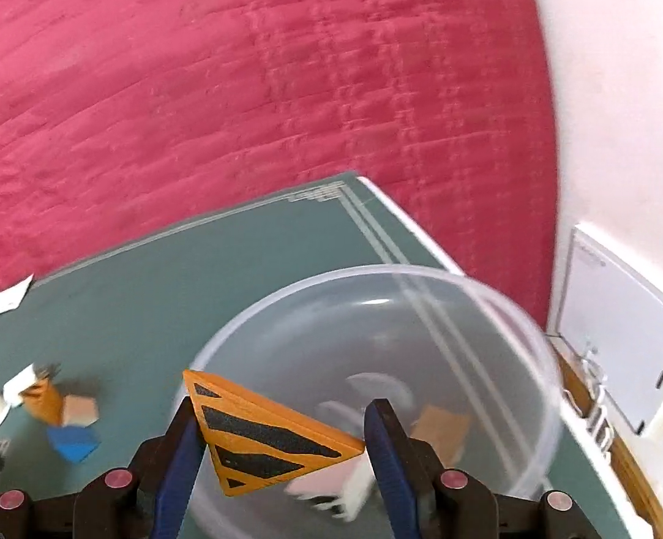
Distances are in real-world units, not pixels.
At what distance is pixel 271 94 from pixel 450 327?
0.492 metres

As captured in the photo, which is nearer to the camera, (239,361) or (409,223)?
(239,361)

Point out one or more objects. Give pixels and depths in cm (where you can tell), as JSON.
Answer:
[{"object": "clear plastic bowl", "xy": [498, 321]}, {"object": "tan block", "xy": [442, 429], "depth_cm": 17.8}, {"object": "orange striped triangle", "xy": [265, 441], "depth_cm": 10.0}]

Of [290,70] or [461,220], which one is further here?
[461,220]

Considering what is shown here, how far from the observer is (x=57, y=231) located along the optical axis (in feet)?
1.900

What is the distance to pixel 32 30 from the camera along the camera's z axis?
407 mm

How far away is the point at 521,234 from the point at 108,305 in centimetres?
82.2

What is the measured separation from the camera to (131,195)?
1.955ft

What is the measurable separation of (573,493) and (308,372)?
0.623 feet

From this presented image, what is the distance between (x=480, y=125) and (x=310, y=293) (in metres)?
0.574

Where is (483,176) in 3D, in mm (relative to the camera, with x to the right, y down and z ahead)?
(311, -191, 709)

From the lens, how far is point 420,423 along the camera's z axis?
185mm

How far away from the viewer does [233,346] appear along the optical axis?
25.6cm

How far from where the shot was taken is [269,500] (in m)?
0.175

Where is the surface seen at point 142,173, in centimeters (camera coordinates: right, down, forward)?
(-32.2, -17.5, 58.7)

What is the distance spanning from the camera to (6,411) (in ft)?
0.861

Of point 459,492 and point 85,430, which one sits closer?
point 459,492

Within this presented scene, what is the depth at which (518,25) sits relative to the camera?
22.82 inches
